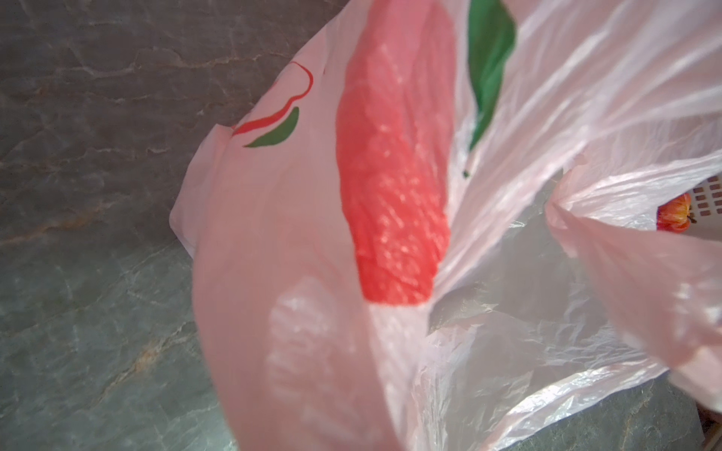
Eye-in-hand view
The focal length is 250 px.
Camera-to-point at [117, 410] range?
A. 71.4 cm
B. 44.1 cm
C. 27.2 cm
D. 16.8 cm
D.
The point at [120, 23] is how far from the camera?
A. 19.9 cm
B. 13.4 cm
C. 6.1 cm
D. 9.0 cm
A.
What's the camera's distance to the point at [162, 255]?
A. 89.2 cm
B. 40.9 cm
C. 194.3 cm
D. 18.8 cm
D.
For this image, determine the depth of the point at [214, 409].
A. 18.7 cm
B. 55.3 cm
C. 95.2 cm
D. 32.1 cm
A.
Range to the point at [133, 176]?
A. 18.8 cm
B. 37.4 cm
A.
